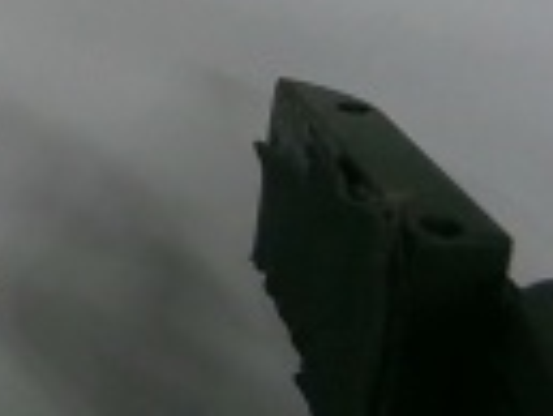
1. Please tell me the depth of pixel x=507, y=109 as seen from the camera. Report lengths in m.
Approximately 0.138 m.
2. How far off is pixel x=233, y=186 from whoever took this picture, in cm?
Approximately 13.0 cm.
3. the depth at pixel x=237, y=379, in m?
Approximately 0.123 m.
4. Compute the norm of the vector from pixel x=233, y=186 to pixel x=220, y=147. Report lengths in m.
Approximately 0.006 m.
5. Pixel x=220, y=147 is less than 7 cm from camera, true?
Nope.
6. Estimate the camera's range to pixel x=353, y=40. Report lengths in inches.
Approximately 5.4 in.
